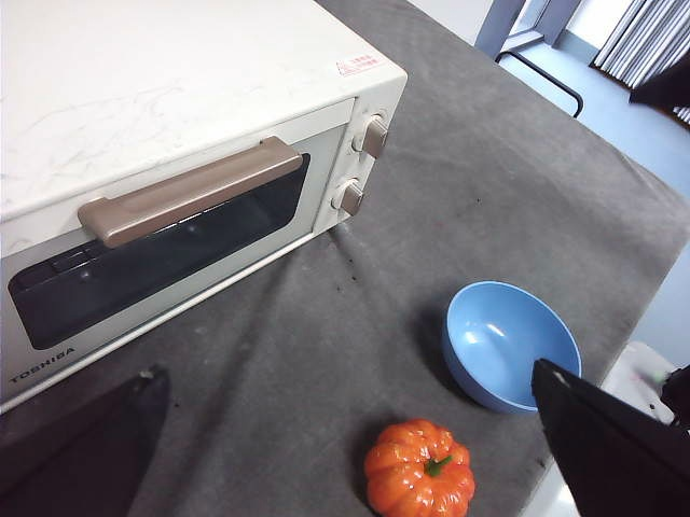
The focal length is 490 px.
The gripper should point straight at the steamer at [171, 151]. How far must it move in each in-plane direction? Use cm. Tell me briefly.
Lining up the fingers on the steamer at [171, 151] means moving them 10.4cm left and 3.1cm up.
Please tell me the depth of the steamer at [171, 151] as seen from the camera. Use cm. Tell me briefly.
The estimated depth of the steamer at [171, 151] from the camera is 27.8cm.
